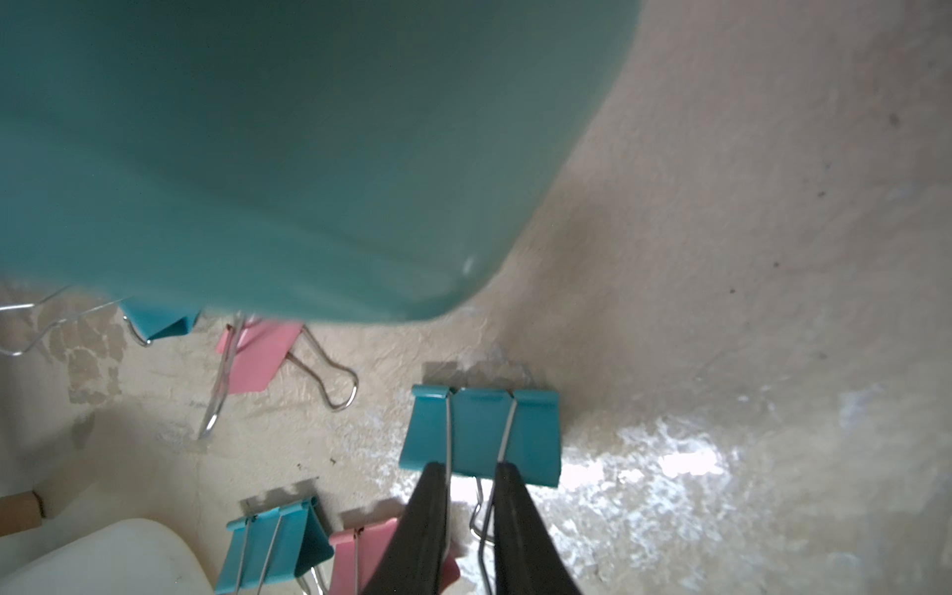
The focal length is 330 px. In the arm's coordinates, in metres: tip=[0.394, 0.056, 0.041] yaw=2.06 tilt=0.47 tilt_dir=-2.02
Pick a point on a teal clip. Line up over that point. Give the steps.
Teal clip: pixel (482, 433)
Spot straight below the gripper: (478, 470)
Offset right in the image ≈ 0.000 m
Offset up in the image ≈ 0.008 m
Image right, in the arm's axes = (cos(yaw), sin(yaw)) = (cos(2.06), sin(2.06)) = (-0.470, 0.883)
Image up, in the arm's axes = (-sin(yaw), cos(yaw)) = (-0.883, -0.470)
Move = offset right × image right + offset up × image up = 0.000 × (-0.470, 0.883) + 0.008 × (-0.883, -0.470) = (-0.007, -0.004) m
New position = tip + move = (0.394, 0.056) + (-0.007, -0.004) = (0.387, 0.052) m
Distance to move = √((-0.007)² + (-0.004)²) = 0.008 m
Lined up already (within 0.02 m)? 0.008 < 0.02, so yes
